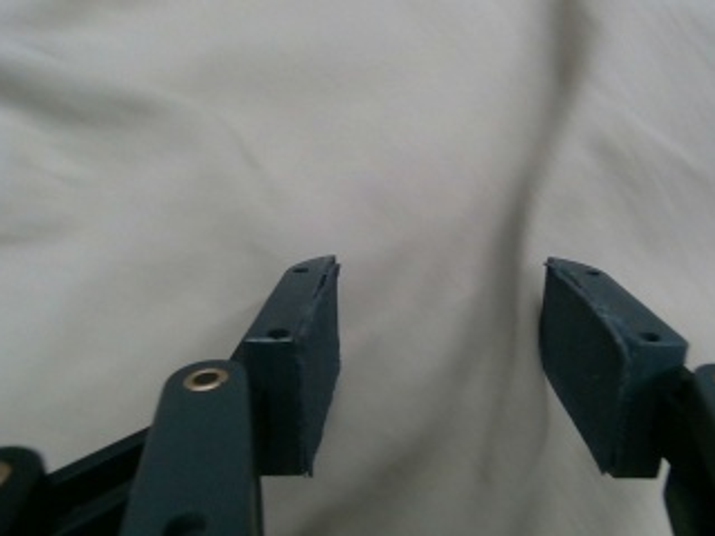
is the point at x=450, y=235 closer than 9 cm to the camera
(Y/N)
N
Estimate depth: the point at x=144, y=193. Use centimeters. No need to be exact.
16 cm
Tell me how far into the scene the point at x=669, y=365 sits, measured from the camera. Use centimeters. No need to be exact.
7 cm
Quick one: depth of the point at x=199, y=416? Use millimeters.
62 mm
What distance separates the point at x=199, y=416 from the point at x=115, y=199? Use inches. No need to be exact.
4 in
